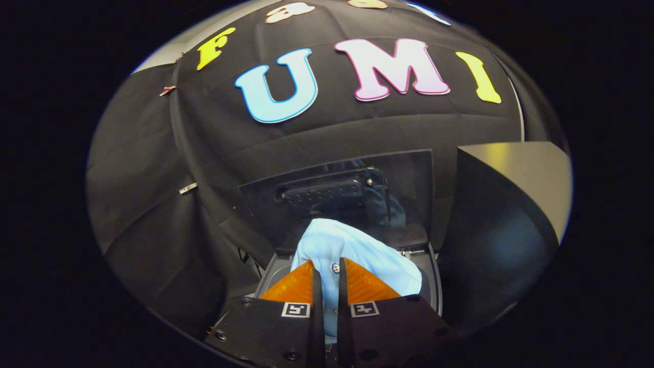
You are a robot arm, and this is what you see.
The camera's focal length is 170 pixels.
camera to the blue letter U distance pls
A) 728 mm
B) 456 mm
B
